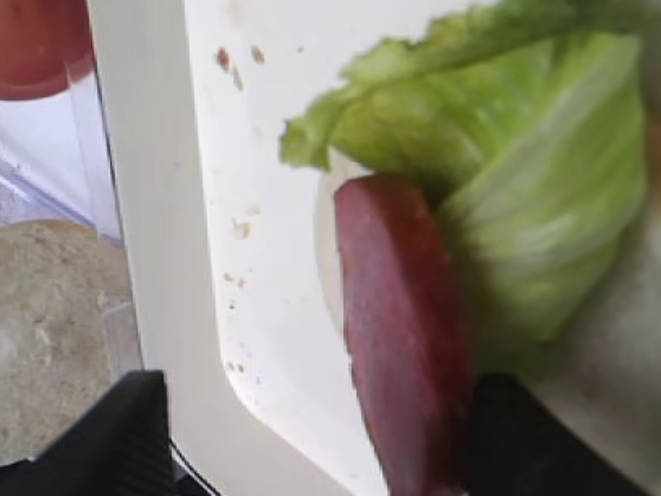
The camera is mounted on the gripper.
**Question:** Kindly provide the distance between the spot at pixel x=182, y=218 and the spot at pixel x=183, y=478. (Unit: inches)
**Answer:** Around 8.6 in.

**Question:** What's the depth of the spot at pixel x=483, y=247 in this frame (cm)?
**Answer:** Estimated at 11.5 cm.

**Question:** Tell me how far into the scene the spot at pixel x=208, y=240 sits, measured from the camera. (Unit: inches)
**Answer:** Approximately 9.7 in.

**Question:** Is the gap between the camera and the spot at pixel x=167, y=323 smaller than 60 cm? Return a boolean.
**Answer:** true

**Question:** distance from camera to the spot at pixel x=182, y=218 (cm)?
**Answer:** Roughly 23.8 cm.

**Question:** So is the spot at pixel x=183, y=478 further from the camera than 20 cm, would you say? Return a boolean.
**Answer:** true

